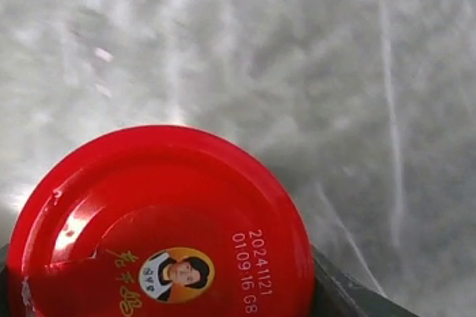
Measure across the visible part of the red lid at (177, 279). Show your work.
Real span ≈ 6.4 cm
Opposite edges: (10, 279), (313, 279)
Apparent span = 313 - 10 = 303 px
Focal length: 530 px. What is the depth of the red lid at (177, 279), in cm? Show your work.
Distance = focal length * real span / apparent span = 530 * 6.4 / 303 = 11.2 cm
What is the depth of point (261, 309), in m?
0.108
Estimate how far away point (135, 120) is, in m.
0.273
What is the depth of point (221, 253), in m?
0.107
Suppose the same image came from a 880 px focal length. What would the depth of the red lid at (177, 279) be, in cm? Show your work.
Distance = focal length * real span / apparent span = 880 * 6.4 / 303 = 18.6 cm
